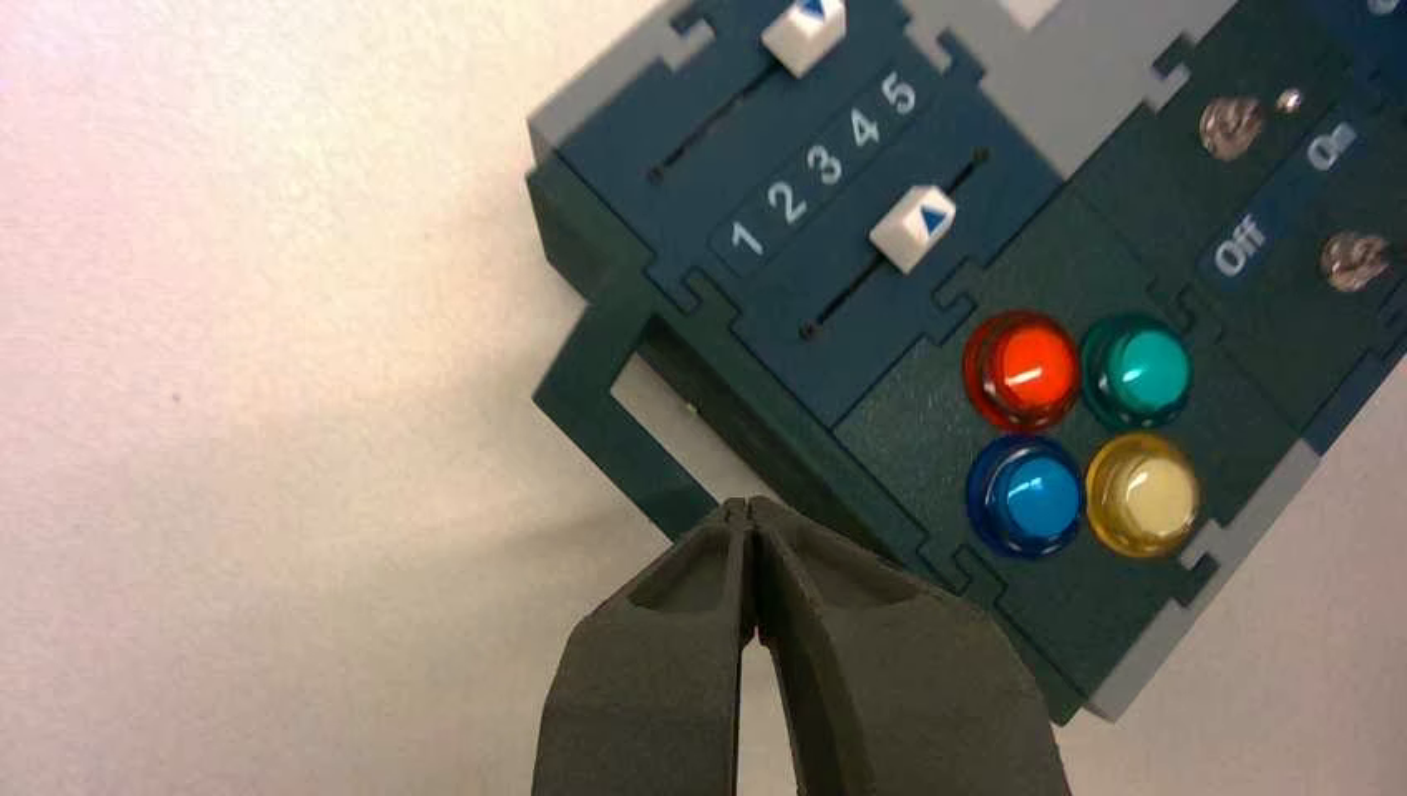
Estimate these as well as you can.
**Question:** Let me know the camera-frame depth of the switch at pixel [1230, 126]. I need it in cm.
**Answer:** 20.7cm

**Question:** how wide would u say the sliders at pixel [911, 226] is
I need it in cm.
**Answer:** 1.4cm

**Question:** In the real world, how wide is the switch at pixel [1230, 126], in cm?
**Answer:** 1.9cm

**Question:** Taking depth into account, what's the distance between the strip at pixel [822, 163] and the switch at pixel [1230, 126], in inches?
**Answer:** 4.9in

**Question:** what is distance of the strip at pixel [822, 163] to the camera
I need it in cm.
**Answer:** 19.1cm

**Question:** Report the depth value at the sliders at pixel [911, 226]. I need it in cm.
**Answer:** 17.7cm

